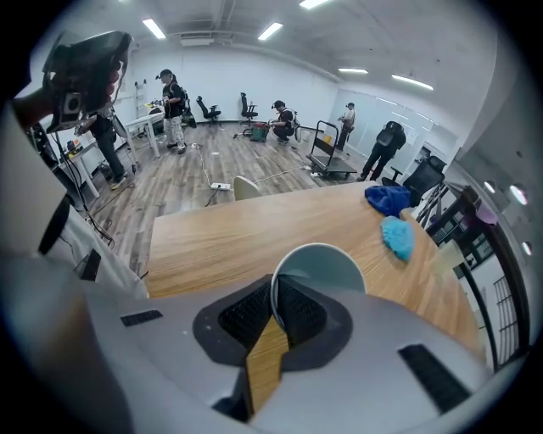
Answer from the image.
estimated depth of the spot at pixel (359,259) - 22.1 cm.
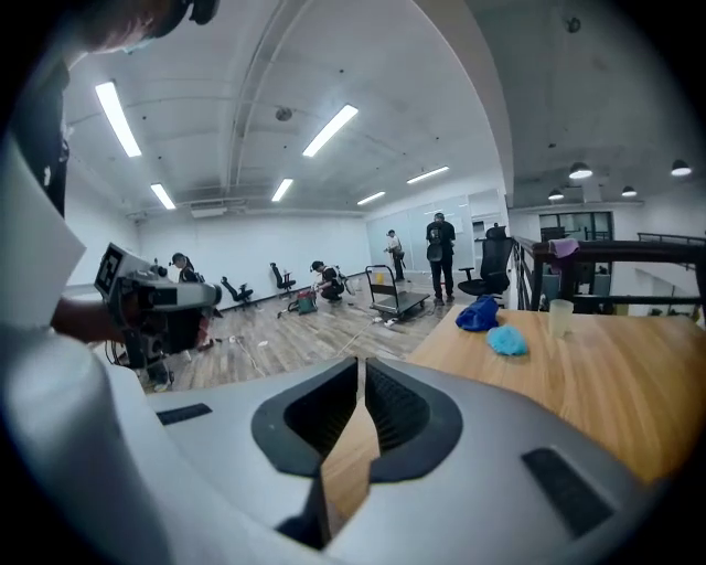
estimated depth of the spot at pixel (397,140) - 343.7 cm.
